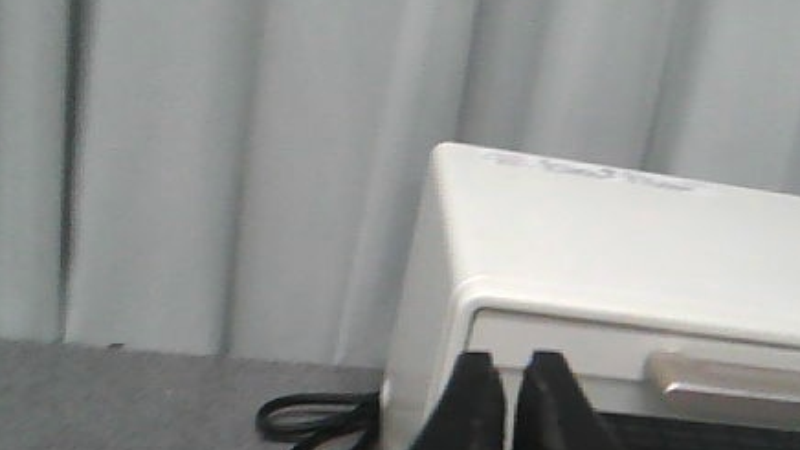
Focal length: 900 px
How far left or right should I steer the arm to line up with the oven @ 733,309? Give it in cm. 9.6 cm to the right, roughly.
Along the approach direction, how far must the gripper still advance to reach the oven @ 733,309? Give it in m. Around 0.239 m to go.
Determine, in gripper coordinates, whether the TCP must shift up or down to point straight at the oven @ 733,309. It's down in the gripper's frame.
